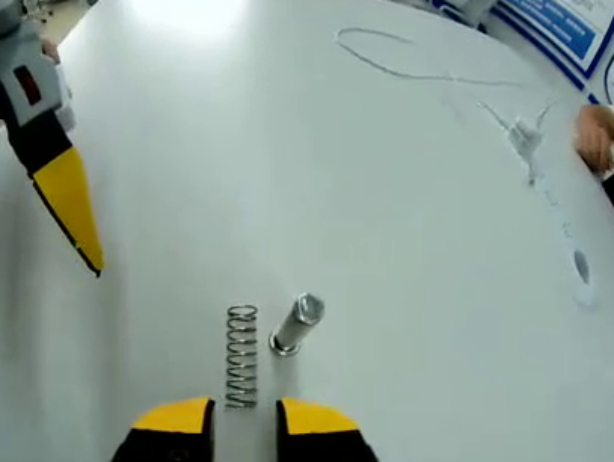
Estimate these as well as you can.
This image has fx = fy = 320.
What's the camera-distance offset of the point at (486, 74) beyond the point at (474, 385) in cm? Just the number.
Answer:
30.1
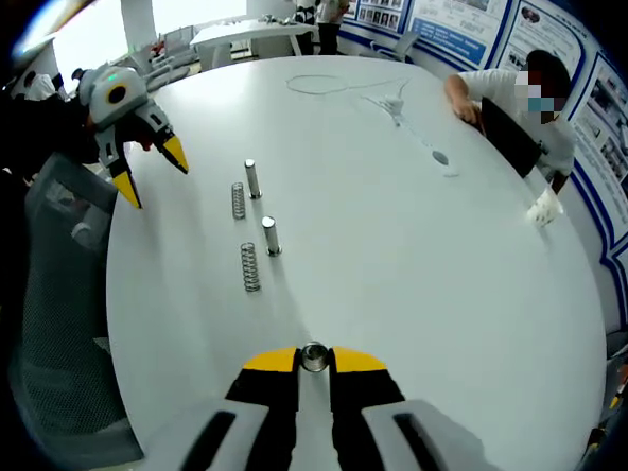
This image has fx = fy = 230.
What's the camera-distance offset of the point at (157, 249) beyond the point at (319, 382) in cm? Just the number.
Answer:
5.6
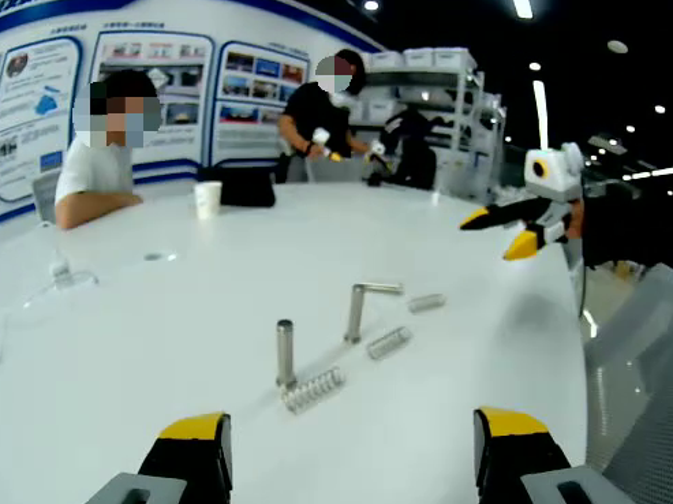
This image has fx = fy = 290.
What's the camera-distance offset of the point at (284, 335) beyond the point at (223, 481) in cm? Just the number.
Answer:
12.1
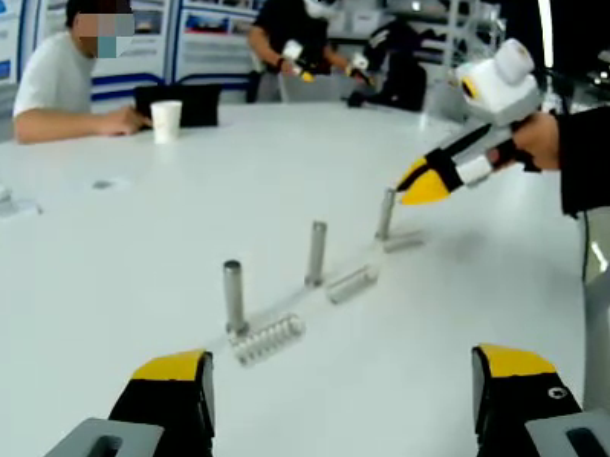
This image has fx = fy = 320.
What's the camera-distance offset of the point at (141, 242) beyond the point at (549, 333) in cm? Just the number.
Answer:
8.7
